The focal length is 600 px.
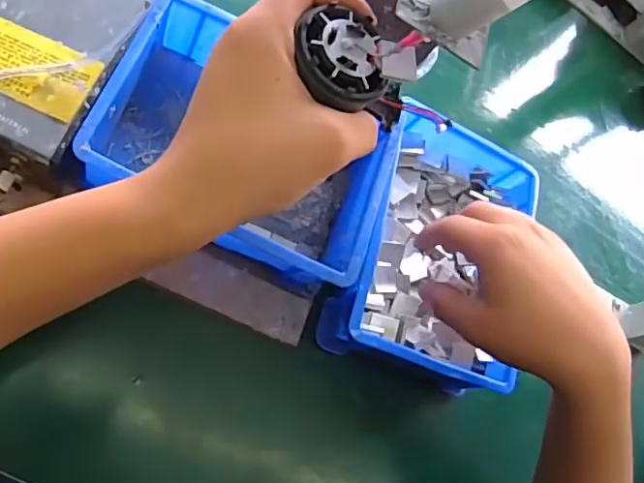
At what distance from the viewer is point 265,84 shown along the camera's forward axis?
265 millimetres

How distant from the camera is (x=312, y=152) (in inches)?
10.62

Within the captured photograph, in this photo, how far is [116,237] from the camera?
0.867 feet

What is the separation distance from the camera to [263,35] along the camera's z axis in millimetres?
267

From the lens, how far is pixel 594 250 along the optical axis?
606mm
